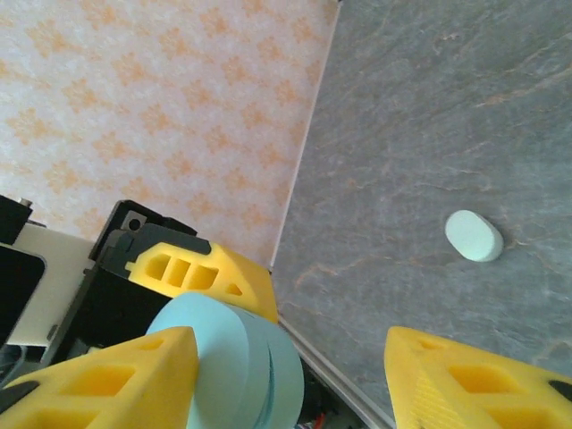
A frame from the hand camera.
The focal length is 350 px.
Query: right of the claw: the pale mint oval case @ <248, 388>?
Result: nope
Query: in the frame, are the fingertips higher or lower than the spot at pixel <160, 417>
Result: higher
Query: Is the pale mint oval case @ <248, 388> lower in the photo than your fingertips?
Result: yep
